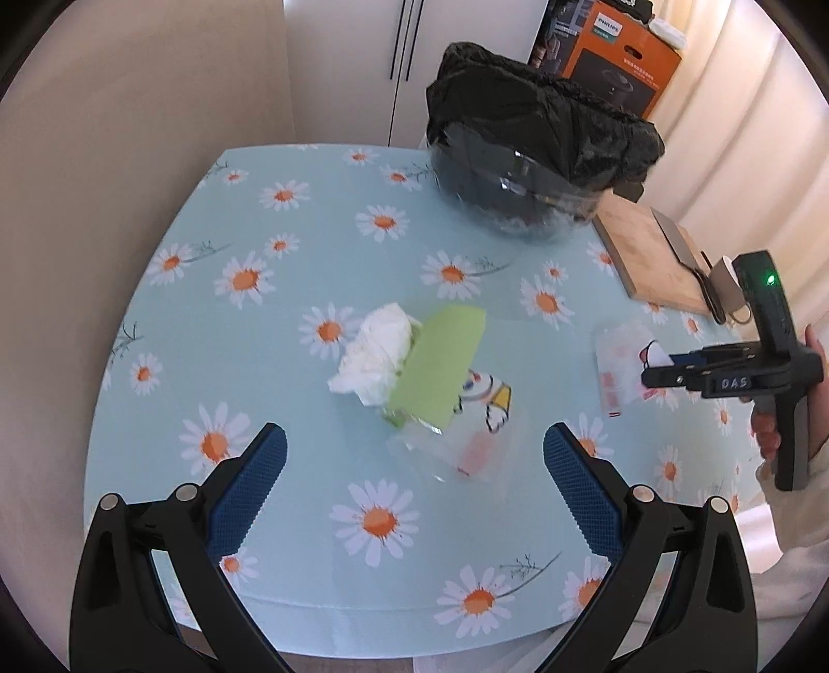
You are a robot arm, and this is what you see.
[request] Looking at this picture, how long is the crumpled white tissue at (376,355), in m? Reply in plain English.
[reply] Based on the photo, the length of the crumpled white tissue at (376,355) is estimated at 0.067 m.
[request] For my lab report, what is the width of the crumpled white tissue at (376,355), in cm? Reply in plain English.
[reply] The width of the crumpled white tissue at (376,355) is 3.9 cm.
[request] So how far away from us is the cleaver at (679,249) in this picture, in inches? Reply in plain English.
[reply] The cleaver at (679,249) has a depth from the camera of 17.0 in.
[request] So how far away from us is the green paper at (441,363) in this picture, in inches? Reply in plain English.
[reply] The estimated depth of the green paper at (441,363) from the camera is 7.3 in.
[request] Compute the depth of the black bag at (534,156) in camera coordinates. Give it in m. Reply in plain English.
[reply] Measured from the camera, the black bag at (534,156) is 0.240 m away.
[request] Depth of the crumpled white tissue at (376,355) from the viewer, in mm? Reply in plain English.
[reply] The crumpled white tissue at (376,355) lies at roughly 206 mm from the camera.
